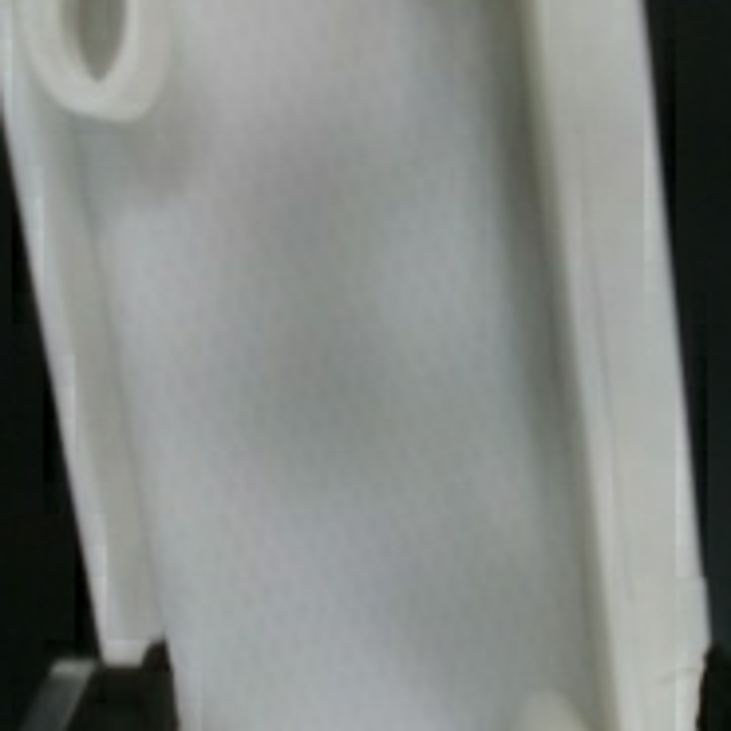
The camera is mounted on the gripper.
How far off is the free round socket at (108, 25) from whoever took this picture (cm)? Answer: About 19 centimetres.
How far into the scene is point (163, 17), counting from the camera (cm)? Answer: Maybe 19 centimetres.
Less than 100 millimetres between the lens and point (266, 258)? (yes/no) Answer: No.
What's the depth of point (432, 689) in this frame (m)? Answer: The depth is 0.21 metres.
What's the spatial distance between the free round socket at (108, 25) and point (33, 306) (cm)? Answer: I get 6 centimetres.
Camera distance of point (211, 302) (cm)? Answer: 20 centimetres from the camera.
